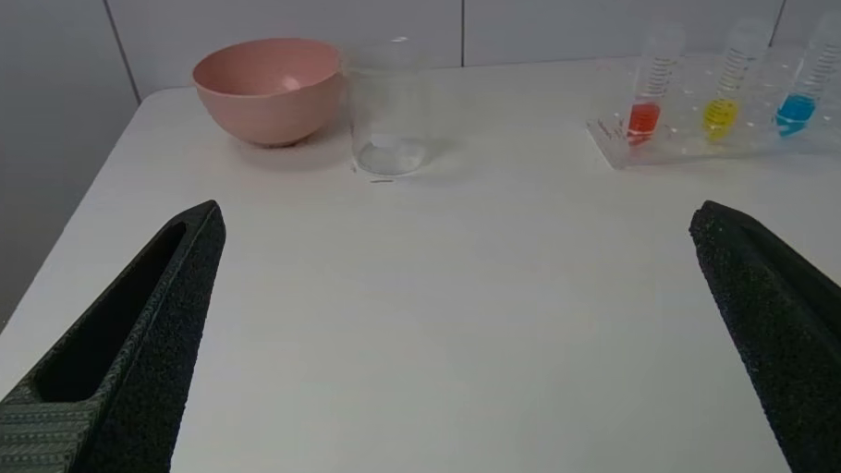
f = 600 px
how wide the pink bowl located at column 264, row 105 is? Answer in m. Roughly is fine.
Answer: It measures about 0.13 metres.
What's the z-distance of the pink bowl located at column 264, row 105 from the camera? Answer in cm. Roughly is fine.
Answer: Estimated at 53 centimetres.
